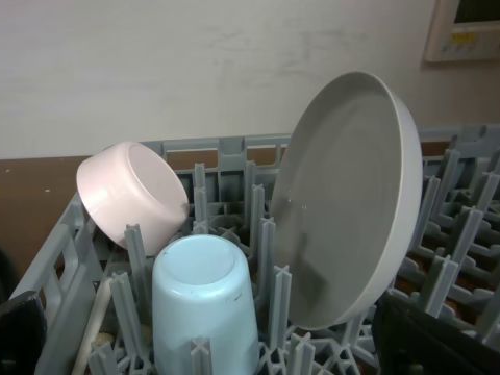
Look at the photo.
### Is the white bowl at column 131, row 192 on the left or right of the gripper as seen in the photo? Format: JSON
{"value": "left"}

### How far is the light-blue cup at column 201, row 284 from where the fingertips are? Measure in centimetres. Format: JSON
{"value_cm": 9.6}

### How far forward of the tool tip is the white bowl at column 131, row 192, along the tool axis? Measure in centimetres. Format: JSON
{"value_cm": 19.5}

